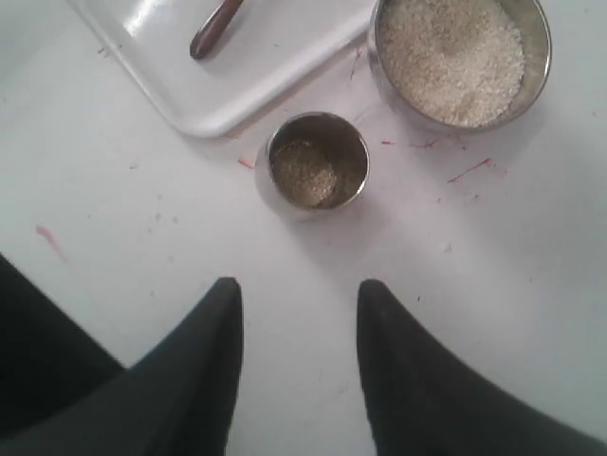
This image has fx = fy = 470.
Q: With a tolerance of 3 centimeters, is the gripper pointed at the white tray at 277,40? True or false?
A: False.
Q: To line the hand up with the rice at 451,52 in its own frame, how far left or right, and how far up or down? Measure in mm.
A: It's 122 millimeters right and 56 millimeters up.
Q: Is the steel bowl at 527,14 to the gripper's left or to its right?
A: Right!
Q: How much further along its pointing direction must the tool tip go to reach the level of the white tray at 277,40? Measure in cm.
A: Something like 32.6 centimeters.
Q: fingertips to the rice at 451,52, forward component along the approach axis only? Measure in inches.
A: Approximately 11.3 inches.
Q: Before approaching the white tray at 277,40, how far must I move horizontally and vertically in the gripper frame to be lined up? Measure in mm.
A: You'd move 17 millimeters left and 65 millimeters up.
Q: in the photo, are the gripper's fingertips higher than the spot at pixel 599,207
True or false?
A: False.
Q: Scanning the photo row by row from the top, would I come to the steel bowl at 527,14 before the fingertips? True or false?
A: True.
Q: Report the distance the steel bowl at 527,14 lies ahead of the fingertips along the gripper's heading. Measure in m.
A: Approx. 0.296 meters.
